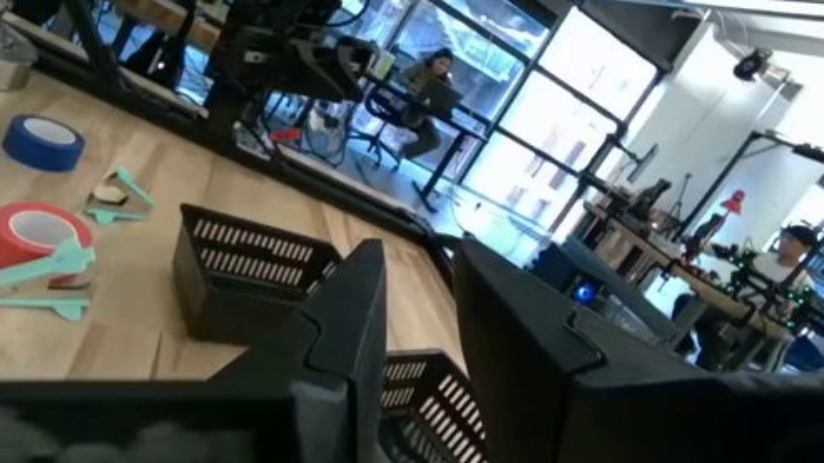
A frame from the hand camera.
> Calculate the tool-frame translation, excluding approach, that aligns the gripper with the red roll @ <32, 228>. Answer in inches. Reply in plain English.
Move the gripper 9.6 inches left and 4.0 inches down.
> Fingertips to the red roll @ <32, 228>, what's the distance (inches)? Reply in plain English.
13.8 inches.
